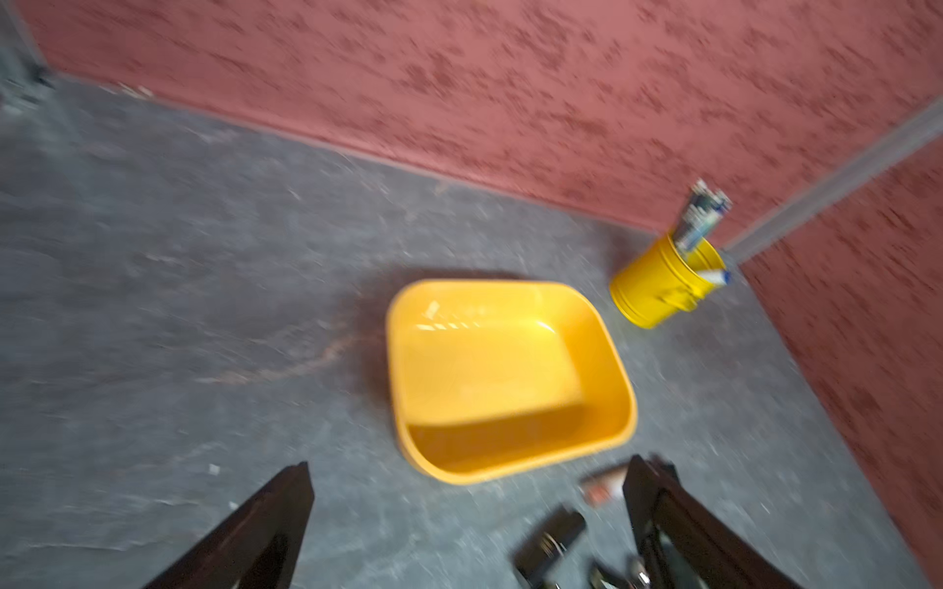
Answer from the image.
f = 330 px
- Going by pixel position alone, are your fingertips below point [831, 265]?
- Yes.
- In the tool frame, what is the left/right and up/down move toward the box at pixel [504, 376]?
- 4.1 cm right, then 15.6 cm down.
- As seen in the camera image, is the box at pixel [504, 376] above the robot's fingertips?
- Yes.
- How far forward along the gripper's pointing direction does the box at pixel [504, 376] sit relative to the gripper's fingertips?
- About 22.5 cm.
